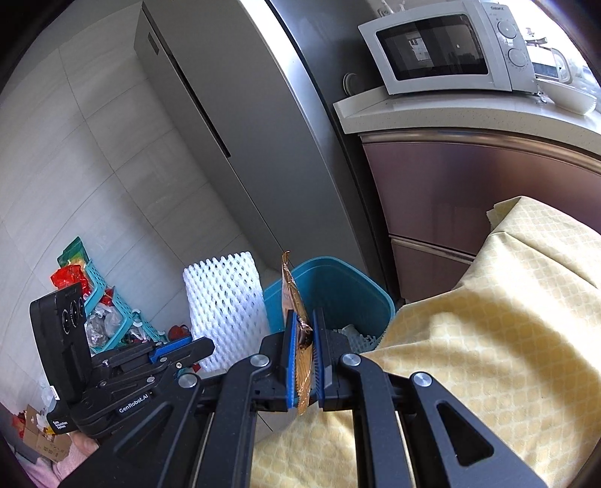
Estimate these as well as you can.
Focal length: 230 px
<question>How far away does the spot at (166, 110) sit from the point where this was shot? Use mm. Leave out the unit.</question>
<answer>883</answer>
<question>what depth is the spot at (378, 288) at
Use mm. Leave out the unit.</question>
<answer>263</answer>
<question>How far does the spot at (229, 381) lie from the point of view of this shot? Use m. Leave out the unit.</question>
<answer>0.064</answer>
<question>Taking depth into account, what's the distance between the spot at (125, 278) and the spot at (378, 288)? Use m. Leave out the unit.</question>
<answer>1.304</answer>
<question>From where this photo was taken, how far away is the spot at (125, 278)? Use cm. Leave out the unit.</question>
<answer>100.5</answer>
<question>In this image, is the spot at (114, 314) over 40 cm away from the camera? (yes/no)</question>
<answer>Yes</answer>
